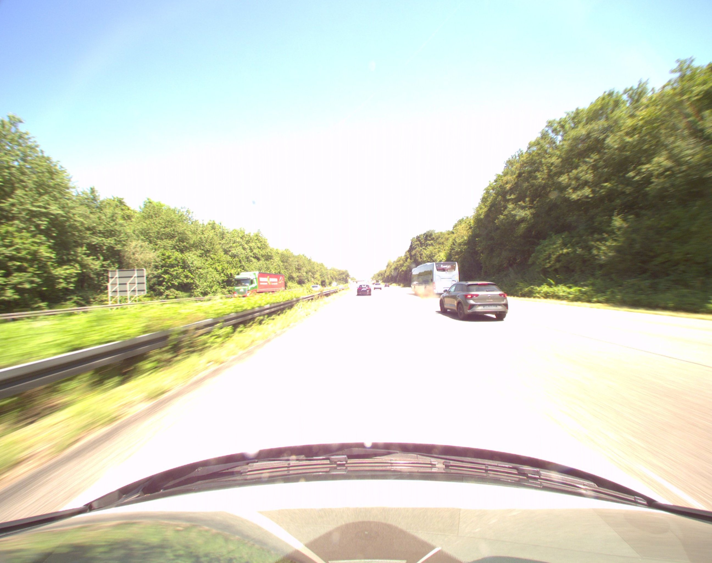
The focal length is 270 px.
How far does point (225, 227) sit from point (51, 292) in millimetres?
46318

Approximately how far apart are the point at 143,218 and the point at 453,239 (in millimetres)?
53072

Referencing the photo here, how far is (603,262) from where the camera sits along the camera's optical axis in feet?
63.8

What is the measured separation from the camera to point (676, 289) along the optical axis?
13.9 metres

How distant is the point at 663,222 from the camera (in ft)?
50.2

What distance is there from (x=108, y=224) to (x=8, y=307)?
1331 cm

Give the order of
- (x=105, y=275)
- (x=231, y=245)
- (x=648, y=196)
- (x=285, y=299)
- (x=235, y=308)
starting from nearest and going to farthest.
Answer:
(x=235, y=308) < (x=285, y=299) < (x=648, y=196) < (x=105, y=275) < (x=231, y=245)

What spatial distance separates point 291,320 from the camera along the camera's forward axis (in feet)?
33.7

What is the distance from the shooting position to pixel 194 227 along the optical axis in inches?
1941

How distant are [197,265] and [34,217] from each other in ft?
64.2

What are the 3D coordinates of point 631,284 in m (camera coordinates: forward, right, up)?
(16.48, 16.73, -0.30)

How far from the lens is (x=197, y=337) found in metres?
5.76

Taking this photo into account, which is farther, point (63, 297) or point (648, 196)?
point (63, 297)

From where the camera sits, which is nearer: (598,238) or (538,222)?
(598,238)

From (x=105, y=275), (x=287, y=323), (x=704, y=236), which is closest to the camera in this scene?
(x=287, y=323)

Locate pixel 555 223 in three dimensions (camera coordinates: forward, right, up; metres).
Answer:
(25.66, 18.69, 5.35)

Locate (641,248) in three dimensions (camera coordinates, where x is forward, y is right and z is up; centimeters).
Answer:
(1603, 1686, 189)

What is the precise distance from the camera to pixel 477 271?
42.7 metres

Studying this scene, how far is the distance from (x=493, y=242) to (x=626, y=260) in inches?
733

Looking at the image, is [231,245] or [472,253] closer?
[472,253]

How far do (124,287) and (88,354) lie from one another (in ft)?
108

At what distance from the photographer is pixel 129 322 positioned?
172 inches

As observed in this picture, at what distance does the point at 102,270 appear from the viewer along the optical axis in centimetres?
3137
